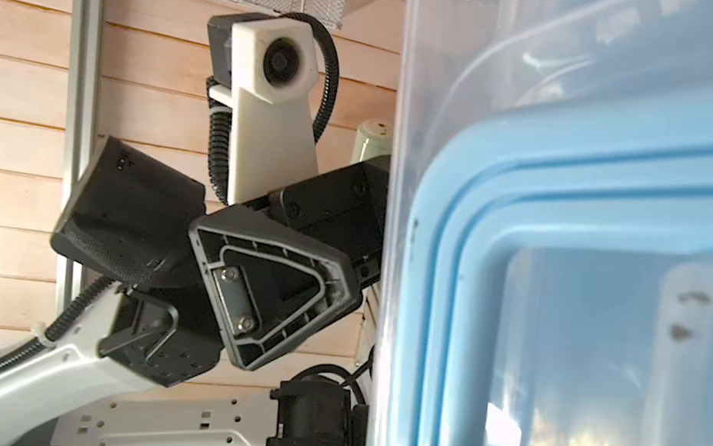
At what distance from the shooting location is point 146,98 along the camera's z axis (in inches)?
28.07

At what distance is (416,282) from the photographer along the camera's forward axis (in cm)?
7.5

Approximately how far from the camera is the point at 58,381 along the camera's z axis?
387 mm

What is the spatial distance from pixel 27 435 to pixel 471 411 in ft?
1.684

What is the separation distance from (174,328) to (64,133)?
473mm

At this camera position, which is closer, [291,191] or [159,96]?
[291,191]

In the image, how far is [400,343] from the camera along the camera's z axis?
0.078 metres

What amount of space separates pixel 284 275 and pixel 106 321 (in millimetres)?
199

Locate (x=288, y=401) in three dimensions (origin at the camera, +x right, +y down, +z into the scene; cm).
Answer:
(-6.4, 16.4, 52.3)

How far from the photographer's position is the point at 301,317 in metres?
0.208

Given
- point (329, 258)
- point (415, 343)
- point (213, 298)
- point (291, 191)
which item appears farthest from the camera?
point (291, 191)

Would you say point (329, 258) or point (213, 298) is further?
point (213, 298)

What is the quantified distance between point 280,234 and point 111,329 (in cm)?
20.6

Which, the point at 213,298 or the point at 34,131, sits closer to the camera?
the point at 213,298

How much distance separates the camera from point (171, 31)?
693 mm

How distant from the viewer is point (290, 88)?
0.235 metres

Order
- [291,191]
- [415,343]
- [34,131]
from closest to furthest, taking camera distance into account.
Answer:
1. [415,343]
2. [291,191]
3. [34,131]

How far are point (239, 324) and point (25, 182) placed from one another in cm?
62.3

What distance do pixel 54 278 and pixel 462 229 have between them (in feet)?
2.648

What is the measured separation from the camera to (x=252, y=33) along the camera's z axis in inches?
8.75

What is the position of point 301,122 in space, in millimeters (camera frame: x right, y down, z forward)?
(-25, -46, 253)

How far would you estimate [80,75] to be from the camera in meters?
0.666

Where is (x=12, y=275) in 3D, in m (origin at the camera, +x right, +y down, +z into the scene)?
(-0.452, 0.064, 0.748)
